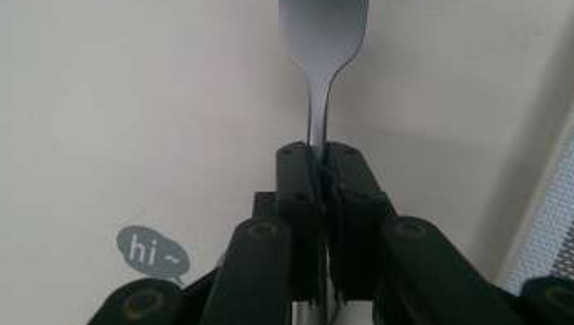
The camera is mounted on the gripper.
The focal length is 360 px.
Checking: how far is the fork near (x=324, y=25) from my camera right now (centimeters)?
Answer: Roughly 8.8 centimeters from the viewpoint.
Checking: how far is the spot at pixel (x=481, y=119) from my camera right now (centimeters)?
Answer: Roughly 11.9 centimeters from the viewpoint.
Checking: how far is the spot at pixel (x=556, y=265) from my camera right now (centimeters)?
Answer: Roughly 11.9 centimeters from the viewpoint.
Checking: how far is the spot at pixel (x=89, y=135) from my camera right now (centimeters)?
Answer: Roughly 14.9 centimeters from the viewpoint.
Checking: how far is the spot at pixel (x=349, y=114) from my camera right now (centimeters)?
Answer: Roughly 12.8 centimeters from the viewpoint.
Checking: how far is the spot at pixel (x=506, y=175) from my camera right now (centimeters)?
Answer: Roughly 11.9 centimeters from the viewpoint.
